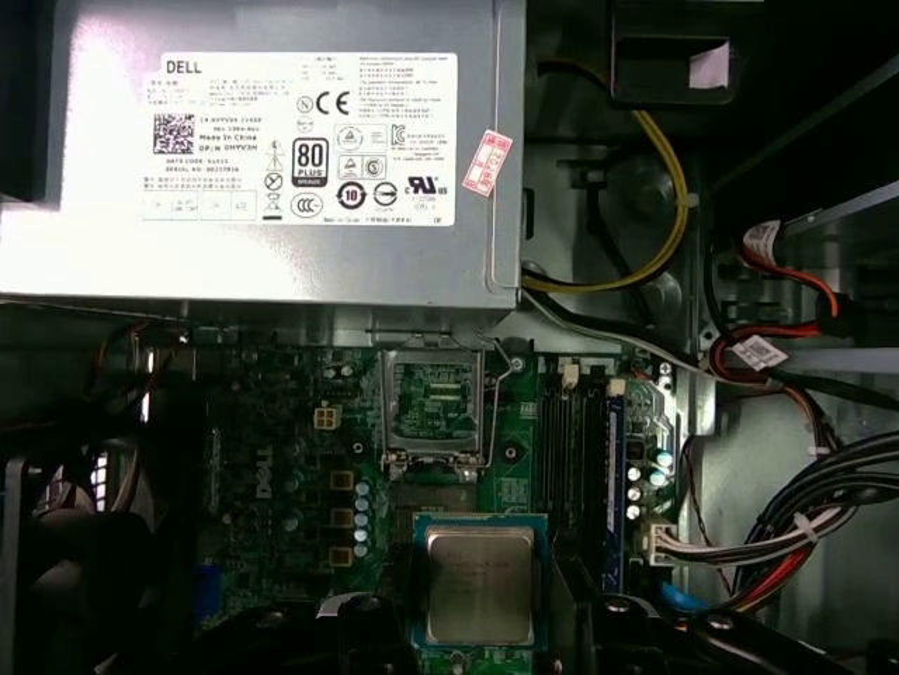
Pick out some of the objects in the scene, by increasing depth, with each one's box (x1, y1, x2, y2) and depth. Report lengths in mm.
metal CPU socket: [426, 525, 535, 645]; 150 mm
black cooling fan: [0, 442, 153, 675]; 162 mm
red cable: [709, 322, 820, 382]; 206 mm
red cable: [744, 547, 812, 603]; 215 mm
black cable bundle: [735, 432, 899, 591]; 216 mm
red cable: [742, 246, 840, 318]; 220 mm
blue RAM module: [601, 397, 626, 593]; 247 mm
green motherboard: [198, 346, 660, 675]; 274 mm

